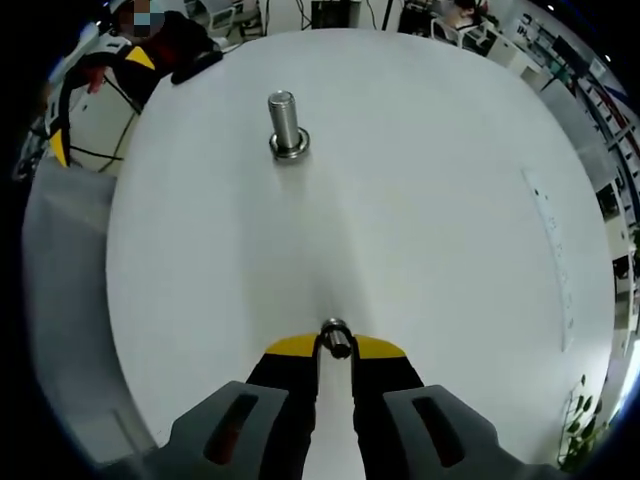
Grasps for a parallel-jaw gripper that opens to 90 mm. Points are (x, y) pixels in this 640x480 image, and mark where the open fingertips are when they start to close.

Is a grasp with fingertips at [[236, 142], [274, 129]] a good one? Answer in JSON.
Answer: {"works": false, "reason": "finger_hits_object"}

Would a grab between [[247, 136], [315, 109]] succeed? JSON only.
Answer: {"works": true}

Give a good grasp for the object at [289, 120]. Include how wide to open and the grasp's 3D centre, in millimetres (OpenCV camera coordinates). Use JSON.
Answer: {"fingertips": [[260, 132], [310, 122]], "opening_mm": 41, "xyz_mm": [-33, -94, 147]}

